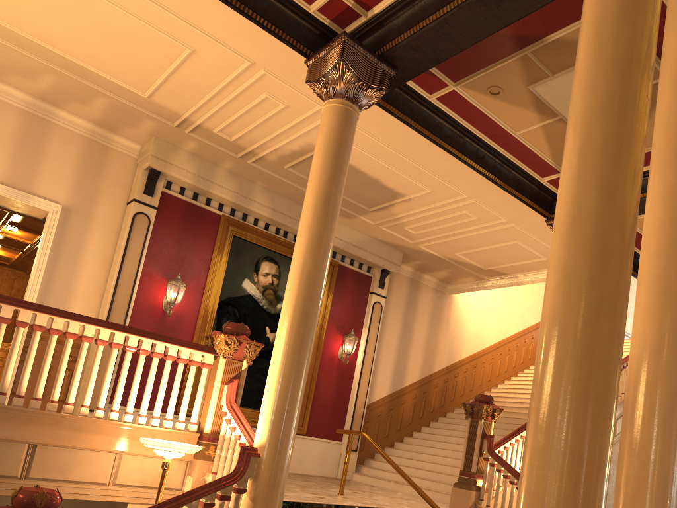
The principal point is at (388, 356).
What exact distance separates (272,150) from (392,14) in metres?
3.67

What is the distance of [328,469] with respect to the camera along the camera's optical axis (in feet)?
36.9

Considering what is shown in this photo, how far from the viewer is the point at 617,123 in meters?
2.45

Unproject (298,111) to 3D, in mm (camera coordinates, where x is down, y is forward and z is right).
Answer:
(-3174, 7451, -1150)

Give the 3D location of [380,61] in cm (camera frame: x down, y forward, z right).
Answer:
(-283, 552, -7)

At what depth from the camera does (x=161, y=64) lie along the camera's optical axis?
6.92 m

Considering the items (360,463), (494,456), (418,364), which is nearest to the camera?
(494,456)

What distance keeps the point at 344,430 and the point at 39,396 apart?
3.98 meters

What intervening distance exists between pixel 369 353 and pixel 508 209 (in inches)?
163

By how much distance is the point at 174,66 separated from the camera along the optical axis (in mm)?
6872

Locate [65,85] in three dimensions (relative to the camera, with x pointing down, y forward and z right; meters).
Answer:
(-3.64, 7.74, -4.34)

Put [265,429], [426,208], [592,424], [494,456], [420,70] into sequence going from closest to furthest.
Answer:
1. [592,424]
2. [265,429]
3. [420,70]
4. [494,456]
5. [426,208]

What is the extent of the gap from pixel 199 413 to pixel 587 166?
15.6 feet

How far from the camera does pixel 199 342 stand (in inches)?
375

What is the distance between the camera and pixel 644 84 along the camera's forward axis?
2.52 metres

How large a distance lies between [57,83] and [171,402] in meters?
5.14

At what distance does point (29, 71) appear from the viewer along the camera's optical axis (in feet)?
24.7

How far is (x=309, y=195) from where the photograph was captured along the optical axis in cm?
534

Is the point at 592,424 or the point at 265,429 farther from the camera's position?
the point at 265,429

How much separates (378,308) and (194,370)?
650cm

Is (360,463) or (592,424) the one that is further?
(360,463)

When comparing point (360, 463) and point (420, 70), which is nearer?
point (420, 70)

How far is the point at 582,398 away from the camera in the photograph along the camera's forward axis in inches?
89.4
